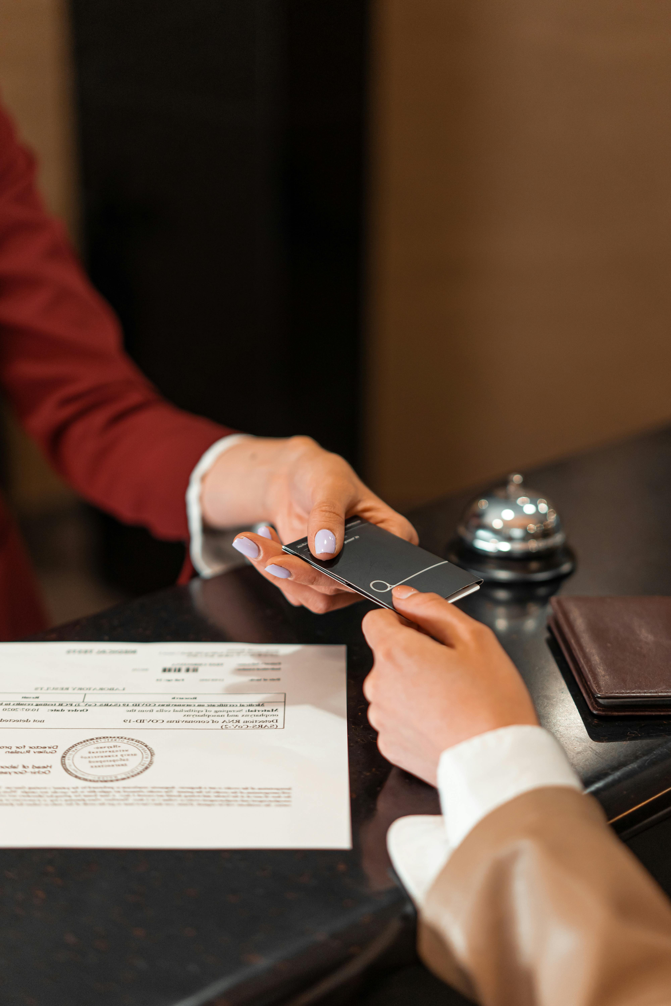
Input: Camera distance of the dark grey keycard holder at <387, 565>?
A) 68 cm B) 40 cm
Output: A) 68 cm
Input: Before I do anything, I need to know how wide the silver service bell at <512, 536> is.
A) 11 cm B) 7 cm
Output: B) 7 cm
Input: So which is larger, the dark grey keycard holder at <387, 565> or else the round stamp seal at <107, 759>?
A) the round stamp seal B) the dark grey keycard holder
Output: B) the dark grey keycard holder
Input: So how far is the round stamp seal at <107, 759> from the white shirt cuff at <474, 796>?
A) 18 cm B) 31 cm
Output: A) 18 cm
